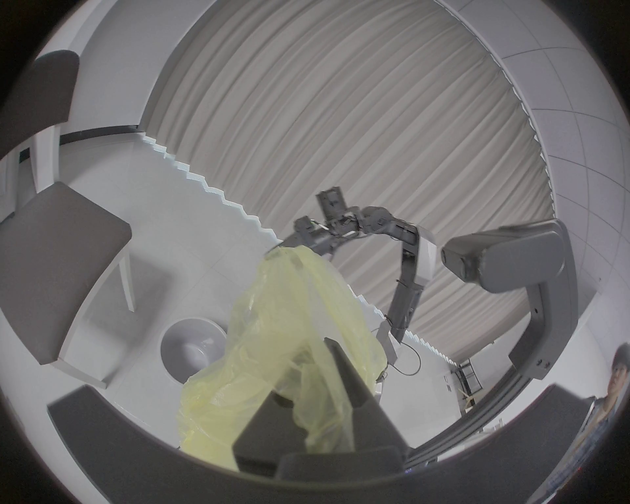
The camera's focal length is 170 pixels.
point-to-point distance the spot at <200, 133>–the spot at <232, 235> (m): 0.99
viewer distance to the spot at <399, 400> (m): 1.09
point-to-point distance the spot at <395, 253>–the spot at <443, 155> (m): 0.95
